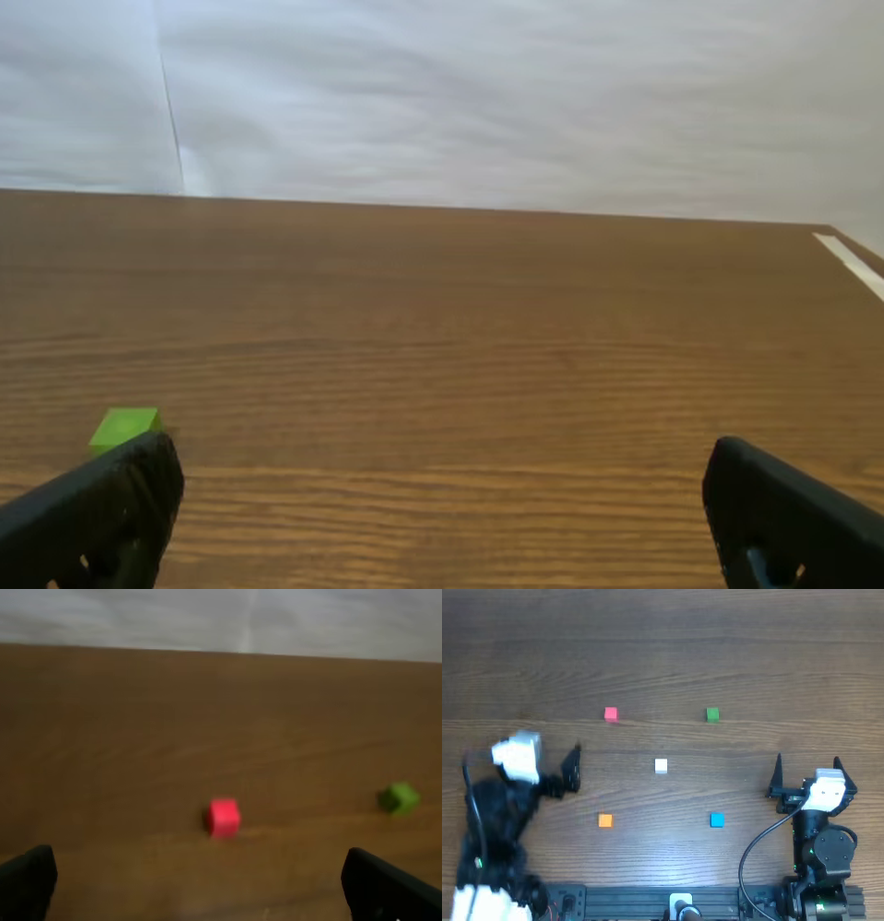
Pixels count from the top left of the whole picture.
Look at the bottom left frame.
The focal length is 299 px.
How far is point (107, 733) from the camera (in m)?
0.390
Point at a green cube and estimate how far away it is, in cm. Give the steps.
Pixel: (400, 798)
Endpoints: (385, 811), (410, 786)
Size in the image = sqrt((410 - 385)^2 + (811 - 786)^2) = 35 px
Real size ≈ 4.3 cm
Distance from the camera = focal length * real size / size in the image = 299 * 4.3 / 35 = 36.7 cm
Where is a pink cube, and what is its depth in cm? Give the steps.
Pixel: (223, 817)
Endpoints: (224, 798), (224, 837)
Size in the image = 837 - 798 = 39 px
Real size ≈ 4.0 cm
Distance from the camera = focal length * real size / size in the image = 299 * 4.0 / 39 = 30.7 cm
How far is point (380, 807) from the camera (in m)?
0.372
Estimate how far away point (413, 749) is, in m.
0.466
